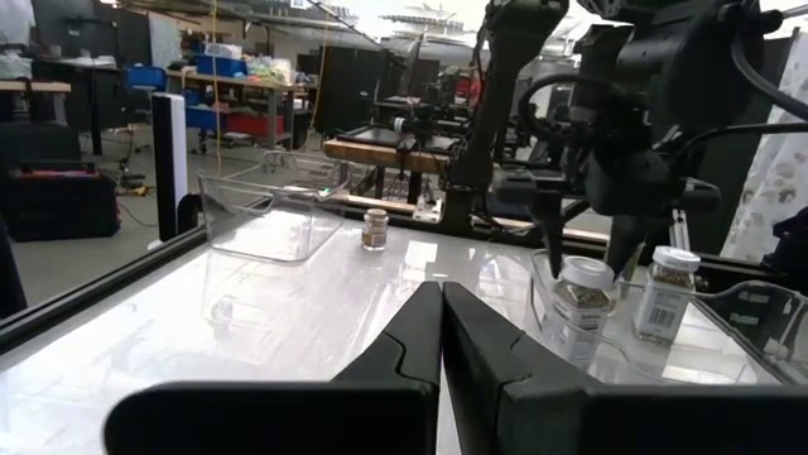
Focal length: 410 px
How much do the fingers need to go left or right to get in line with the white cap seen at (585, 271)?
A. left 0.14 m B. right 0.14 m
B
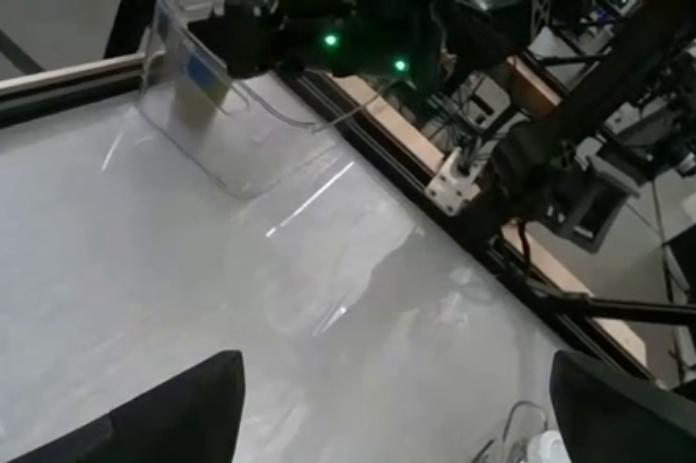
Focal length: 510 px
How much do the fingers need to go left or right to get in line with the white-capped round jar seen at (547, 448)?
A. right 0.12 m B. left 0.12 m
A
